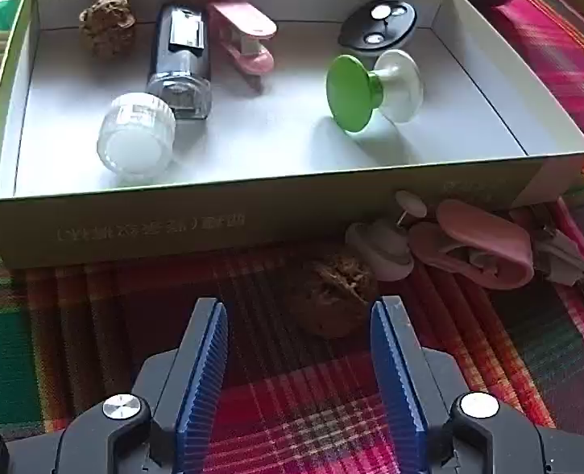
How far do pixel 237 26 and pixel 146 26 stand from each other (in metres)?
0.057

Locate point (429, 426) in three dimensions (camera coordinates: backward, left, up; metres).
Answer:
(-0.078, -0.023, -0.032)

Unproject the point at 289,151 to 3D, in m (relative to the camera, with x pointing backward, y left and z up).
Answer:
(-0.201, 0.001, 0.035)

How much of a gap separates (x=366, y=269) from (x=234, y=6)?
14.8 centimetres

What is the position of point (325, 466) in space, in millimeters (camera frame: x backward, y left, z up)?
(-134, -9, -67)

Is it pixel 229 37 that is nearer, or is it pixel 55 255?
pixel 55 255

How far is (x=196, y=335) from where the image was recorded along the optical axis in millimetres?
102

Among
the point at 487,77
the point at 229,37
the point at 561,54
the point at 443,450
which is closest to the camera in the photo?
the point at 443,450

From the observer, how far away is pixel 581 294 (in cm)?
19.1

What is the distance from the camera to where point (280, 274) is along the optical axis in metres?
0.169

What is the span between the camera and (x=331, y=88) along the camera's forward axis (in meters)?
0.210

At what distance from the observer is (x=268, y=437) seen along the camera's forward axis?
136mm

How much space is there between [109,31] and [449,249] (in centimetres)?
16.7

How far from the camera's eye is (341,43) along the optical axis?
249 millimetres

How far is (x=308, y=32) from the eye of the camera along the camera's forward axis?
10.08 inches

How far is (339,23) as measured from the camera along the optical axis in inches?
10.56

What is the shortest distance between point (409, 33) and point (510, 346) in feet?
0.538

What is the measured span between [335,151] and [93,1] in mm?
142

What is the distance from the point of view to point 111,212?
0.441ft

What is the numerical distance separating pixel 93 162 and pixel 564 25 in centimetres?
41.4

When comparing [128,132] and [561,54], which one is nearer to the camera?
[128,132]

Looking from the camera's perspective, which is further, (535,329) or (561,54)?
(561,54)

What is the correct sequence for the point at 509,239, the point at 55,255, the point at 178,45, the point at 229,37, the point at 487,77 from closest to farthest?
the point at 55,255 < the point at 509,239 < the point at 178,45 < the point at 229,37 < the point at 487,77
